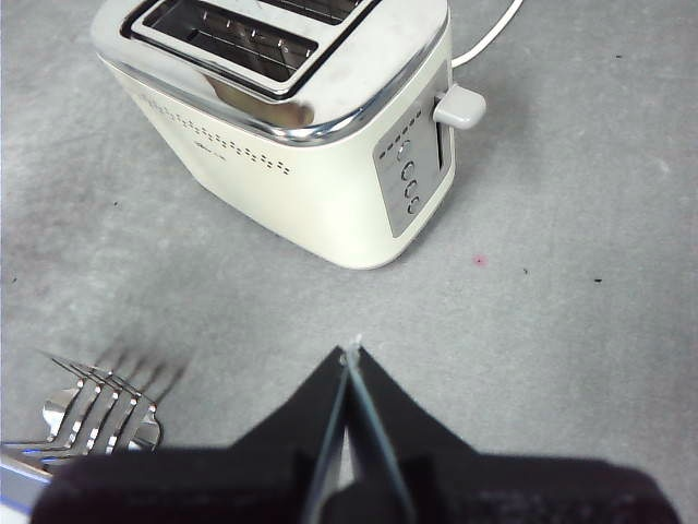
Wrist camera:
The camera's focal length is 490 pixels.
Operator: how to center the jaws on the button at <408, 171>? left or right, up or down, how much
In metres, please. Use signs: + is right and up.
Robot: [0.036, 0.006]
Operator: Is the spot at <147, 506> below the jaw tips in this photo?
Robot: yes
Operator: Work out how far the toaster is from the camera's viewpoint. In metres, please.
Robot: 0.276
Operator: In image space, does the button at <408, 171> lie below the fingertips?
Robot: no
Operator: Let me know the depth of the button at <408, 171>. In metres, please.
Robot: 0.342
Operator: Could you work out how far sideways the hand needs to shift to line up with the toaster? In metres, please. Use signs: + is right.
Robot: -0.024
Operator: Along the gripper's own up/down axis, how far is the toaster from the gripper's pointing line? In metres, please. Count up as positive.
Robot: 0.050
